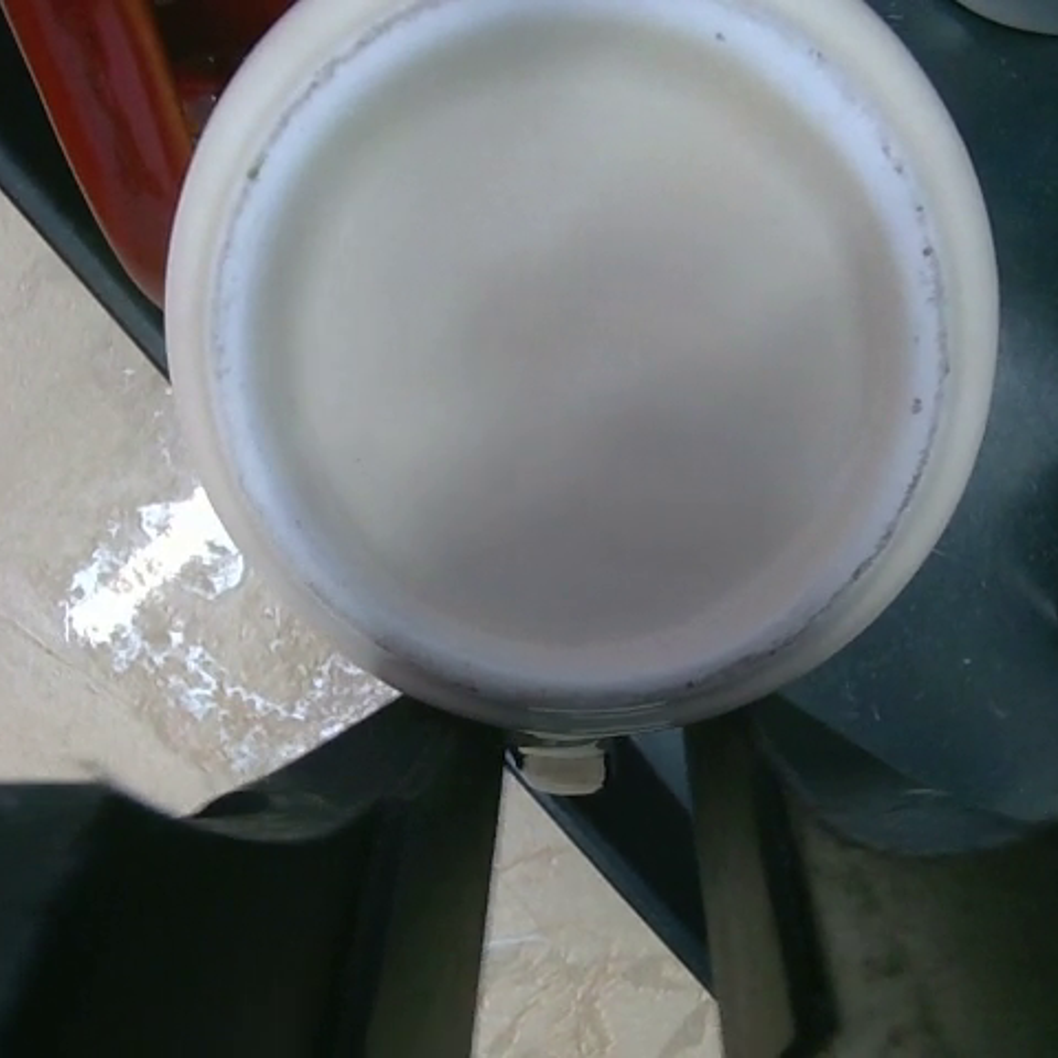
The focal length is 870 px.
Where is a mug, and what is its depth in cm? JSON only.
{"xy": [583, 309], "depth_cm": 8.3}
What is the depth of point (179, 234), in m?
0.08
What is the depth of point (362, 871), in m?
0.06
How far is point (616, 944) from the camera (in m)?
0.21
